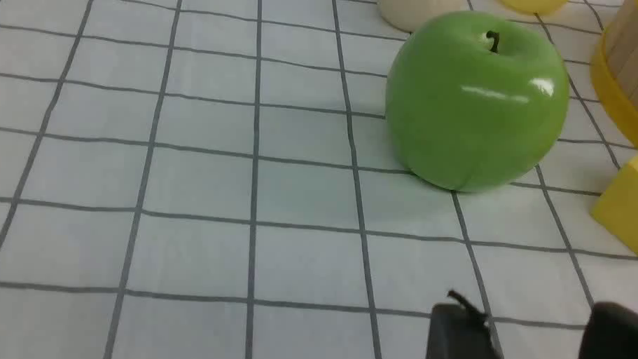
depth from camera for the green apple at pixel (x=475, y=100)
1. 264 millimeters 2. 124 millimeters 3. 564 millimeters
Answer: 1
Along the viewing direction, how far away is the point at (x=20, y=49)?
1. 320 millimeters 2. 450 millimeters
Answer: 1
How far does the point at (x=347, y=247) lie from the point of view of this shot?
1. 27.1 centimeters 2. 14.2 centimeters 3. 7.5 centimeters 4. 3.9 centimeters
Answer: 1
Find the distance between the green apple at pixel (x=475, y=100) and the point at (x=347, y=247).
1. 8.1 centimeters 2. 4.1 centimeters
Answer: 1
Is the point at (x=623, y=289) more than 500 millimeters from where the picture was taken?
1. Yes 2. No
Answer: 2
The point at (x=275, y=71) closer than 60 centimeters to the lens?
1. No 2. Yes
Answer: 2
